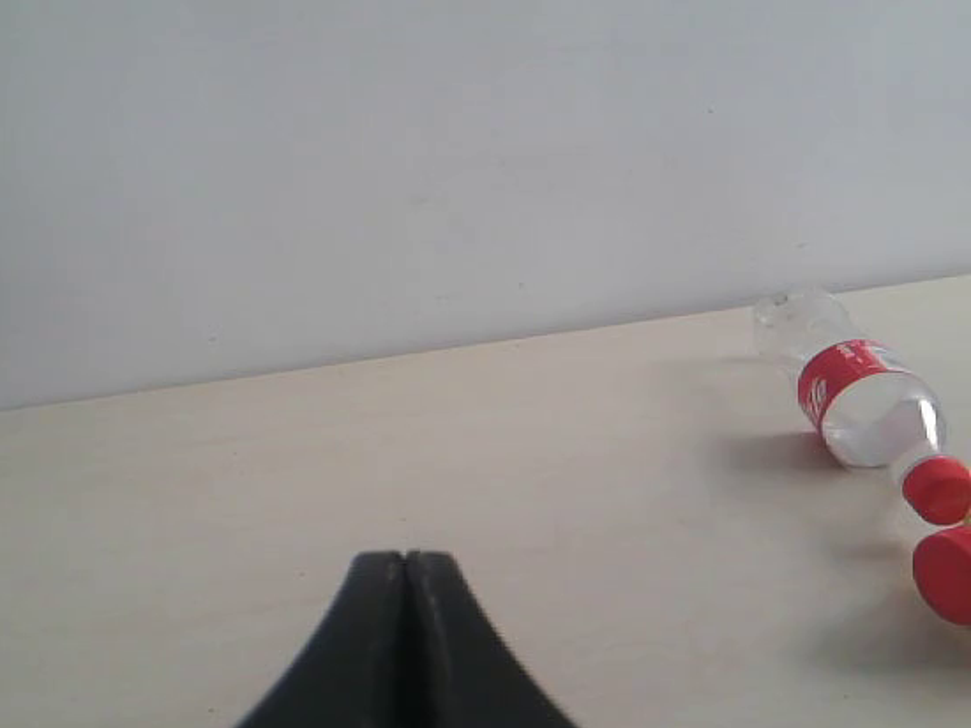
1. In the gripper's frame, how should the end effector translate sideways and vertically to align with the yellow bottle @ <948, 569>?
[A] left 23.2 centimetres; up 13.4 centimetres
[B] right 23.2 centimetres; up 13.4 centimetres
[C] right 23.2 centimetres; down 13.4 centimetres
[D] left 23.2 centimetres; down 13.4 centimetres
C
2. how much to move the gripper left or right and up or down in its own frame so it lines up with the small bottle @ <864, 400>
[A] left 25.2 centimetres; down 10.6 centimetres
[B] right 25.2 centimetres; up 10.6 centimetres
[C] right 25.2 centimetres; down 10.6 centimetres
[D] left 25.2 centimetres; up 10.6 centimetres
C
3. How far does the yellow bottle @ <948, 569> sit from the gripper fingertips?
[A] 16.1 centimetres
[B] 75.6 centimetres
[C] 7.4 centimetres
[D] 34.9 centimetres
D
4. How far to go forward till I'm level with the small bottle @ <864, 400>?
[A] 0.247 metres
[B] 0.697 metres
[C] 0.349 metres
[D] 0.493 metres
C
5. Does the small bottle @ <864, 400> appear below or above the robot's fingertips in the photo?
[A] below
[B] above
B
